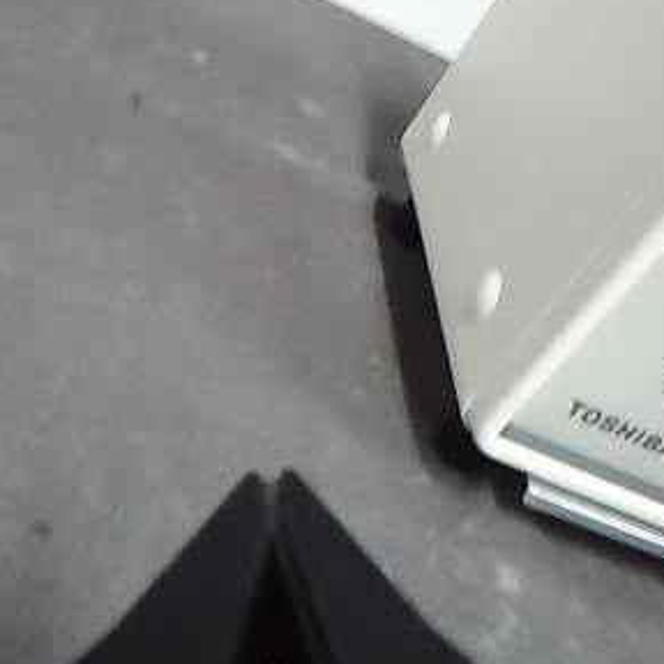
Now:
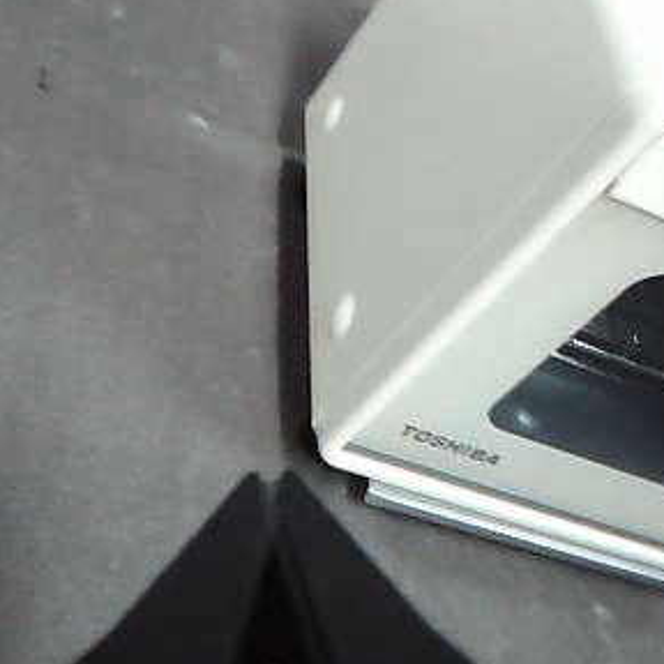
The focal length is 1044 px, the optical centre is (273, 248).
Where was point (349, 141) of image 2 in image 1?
[466, 140]
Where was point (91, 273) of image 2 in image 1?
[201, 268]
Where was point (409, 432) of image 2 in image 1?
[576, 411]
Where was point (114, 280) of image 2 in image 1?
[224, 277]
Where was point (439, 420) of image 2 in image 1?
[612, 395]
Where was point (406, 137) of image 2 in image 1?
[545, 110]
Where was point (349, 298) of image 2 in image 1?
[493, 275]
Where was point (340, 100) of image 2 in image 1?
[446, 113]
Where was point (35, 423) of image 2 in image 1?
[160, 396]
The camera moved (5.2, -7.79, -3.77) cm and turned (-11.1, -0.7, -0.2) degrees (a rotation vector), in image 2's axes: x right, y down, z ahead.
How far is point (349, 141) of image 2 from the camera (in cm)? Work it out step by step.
In image 1: (466, 140)
Lens distortion: small
Corrected for the turn = (466, 140) rotated by (11.1, 0.7, 0.2) degrees = (488, -71)
Parallax in y = -71 − 141 = -212 px
Pixels from centre = -71 − 248 = -319 px
Depth = (focal length × move down − pixels from centre × move ahead) ÷ parallax = (1044 × (-7.79) − (-319) × (-3.77)) ÷ (-212) = (-8132.76 − 1202.63) ÷ (-212) = -9335.39 ÷ (-212) = 44.0 cm
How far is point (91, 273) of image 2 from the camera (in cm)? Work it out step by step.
In image 1: (201, 268)
Lens distortion: small
Corrected for the turn = (201, 268) rotated by (11.1, 0.7, 0.2) degrees = (213, 64)
Parallax in y = 64 − 273 = -209 px
Pixels from centre = 64 − 248 = -184 px
Depth = (focal length × move down − pixels from centre × move ahead) ÷ parallax = (1044 × (-7.79) − (-184) × (-3.77)) ÷ (-209) = (-8132.76 − 693.68) ÷ (-209) = -8826.44 ÷ (-209) = 42.2 cm
